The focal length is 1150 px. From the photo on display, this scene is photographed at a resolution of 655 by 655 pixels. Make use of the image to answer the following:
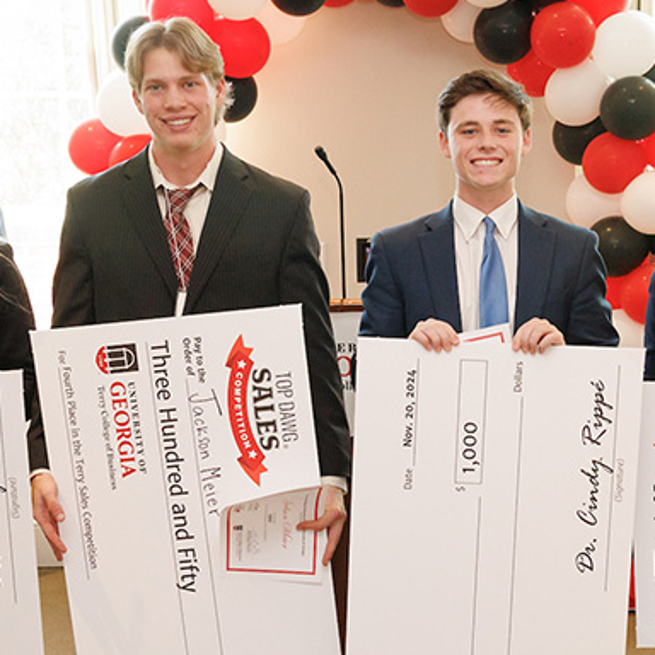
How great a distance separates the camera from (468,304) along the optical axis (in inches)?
89.7

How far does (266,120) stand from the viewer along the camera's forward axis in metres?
4.60

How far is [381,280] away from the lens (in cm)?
231

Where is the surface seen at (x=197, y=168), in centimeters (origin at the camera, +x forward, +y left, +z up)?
(238, 26, 32)

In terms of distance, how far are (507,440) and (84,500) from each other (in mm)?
820

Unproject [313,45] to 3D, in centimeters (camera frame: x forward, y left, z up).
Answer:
(455, 5, 108)

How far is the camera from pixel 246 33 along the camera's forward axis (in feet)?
13.3

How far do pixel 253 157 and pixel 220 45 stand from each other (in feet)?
2.10

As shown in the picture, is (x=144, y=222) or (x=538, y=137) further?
(x=538, y=137)

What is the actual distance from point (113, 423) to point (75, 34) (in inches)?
126

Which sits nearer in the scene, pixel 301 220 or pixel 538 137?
pixel 301 220

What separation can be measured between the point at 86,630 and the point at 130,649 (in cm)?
9

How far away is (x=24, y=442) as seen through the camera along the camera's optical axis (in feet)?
7.38

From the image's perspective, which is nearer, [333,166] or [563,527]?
[563,527]

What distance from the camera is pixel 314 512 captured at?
7.48 feet

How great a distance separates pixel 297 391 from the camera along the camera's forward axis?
2207 mm

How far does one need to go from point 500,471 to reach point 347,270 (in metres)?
2.57

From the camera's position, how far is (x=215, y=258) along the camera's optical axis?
7.59 ft

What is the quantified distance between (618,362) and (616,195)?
6.66ft

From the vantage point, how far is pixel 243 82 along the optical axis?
416 centimetres

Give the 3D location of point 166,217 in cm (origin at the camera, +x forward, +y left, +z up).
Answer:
(237, 32, 22)
